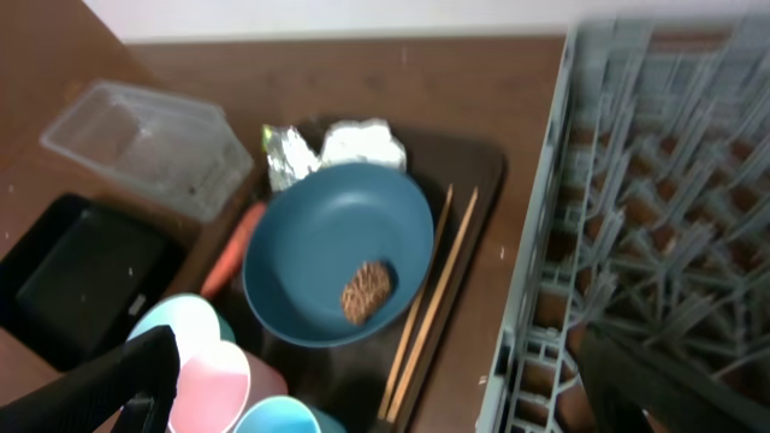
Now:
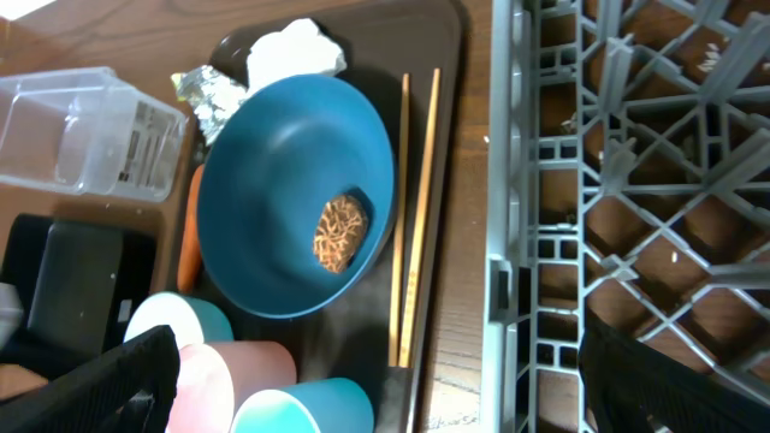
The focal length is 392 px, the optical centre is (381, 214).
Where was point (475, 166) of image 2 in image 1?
[489, 274]
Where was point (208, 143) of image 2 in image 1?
[274, 190]
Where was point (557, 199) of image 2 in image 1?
[548, 314]
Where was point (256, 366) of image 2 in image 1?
[267, 381]
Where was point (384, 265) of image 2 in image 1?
[396, 329]
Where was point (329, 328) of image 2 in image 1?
[331, 369]
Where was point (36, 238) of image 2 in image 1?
[68, 218]
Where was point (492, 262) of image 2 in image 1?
[504, 333]
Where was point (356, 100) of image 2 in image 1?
[414, 195]
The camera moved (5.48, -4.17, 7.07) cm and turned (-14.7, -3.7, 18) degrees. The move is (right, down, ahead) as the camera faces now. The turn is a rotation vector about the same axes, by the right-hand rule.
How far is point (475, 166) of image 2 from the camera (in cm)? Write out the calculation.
In image 1: (489, 274)
Lens distortion: small
Corrected for the turn = (489, 274) rotated by (14.7, 3.7, -18) degrees = (515, 133)
Disparity in x = 515 - 475 = 40 px
Pixels from centre = 515 - 381 = 134 px
Depth = (focal length * move right - pixels from centre * move ahead) / disparity = (392 * 5.48 - 134 * 7.07) / 40 = (2148.16 - 947.38) / 40 = 1200.78 / 40 = 30.0 cm
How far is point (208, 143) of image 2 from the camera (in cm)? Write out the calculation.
In image 1: (274, 190)
Lens distortion: small
Corrected for the turn = (274, 190) rotated by (14.7, 3.7, -18) degrees = (279, 120)
Disparity in x = 279 - 208 = 71 px
Pixels from centre = 279 - 381 = -102 px
Depth = (focal length * move right - pixels from centre * move ahead) / disparity = (392 * 5.48 - (-102) * 7.07) / 71 = (2148.16 - (-721.14)) / 71 = 2869.3 / 71 = 40.4 cm
